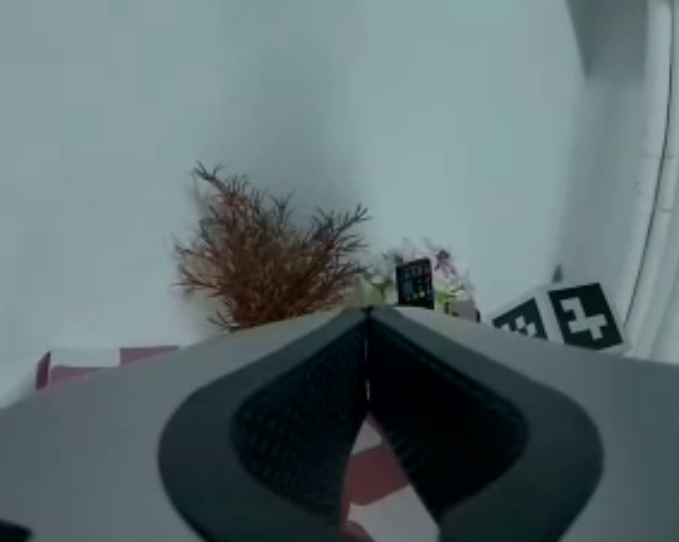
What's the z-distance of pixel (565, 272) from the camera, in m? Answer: I'd estimate 1.322 m.
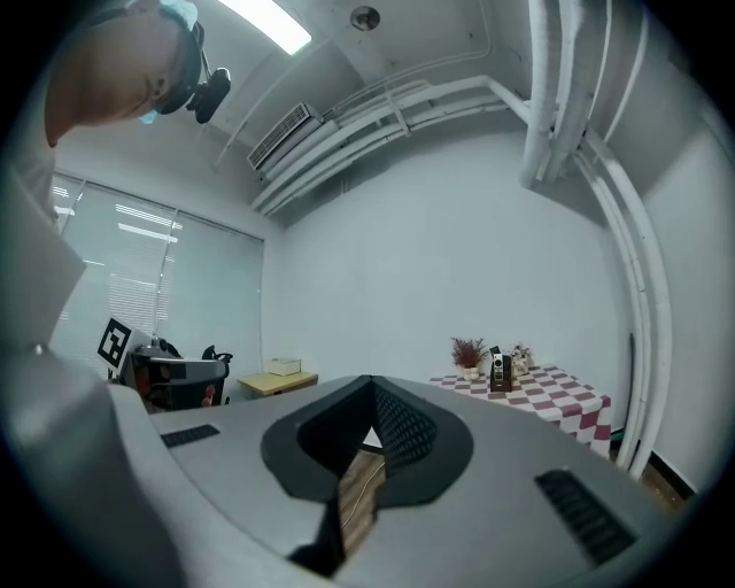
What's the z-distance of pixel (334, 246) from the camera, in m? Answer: I'd estimate 1.689 m.
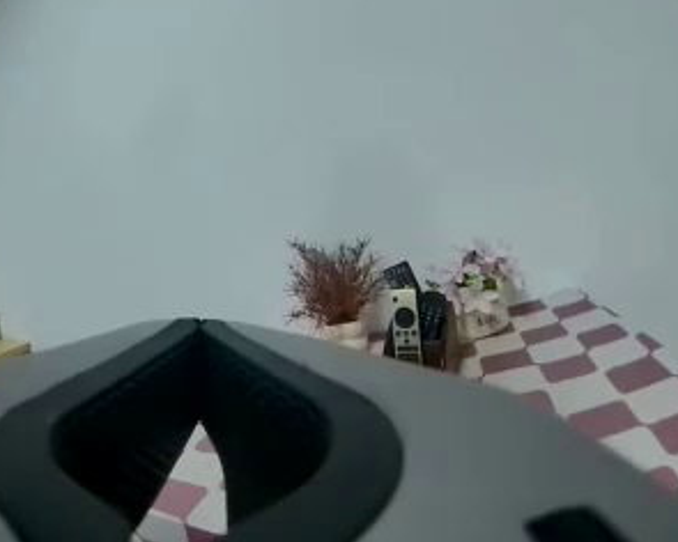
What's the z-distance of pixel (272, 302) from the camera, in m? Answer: I'd estimate 0.944 m.
